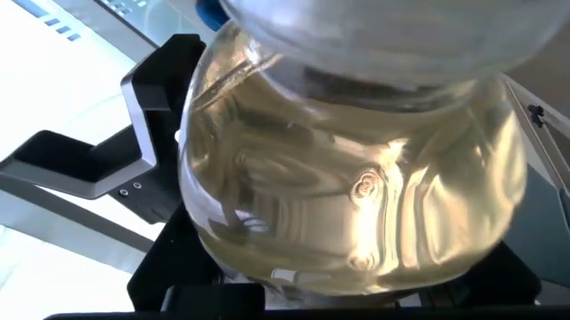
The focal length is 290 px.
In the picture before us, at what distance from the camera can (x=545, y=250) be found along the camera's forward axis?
0.940 meters

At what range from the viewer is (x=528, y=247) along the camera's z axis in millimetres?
977

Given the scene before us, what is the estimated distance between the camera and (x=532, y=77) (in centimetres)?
59.0

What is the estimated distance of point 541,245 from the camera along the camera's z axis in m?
0.953

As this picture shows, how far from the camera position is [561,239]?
36.40 inches

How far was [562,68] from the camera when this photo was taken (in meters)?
0.554
